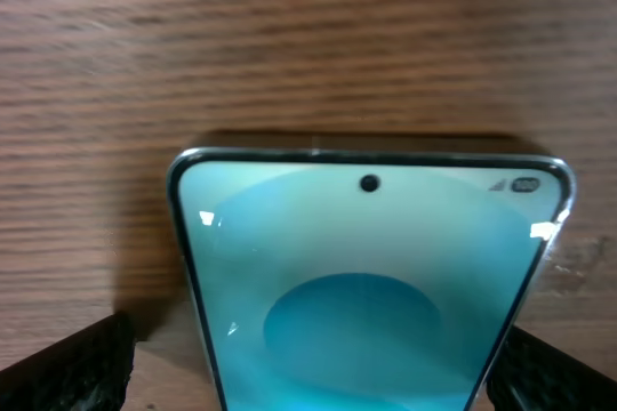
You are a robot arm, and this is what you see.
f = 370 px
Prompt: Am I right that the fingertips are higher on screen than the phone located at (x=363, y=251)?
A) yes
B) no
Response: B

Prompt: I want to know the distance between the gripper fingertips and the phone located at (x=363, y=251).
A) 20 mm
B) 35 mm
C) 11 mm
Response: B

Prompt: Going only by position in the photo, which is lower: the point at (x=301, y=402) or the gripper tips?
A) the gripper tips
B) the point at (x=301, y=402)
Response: B

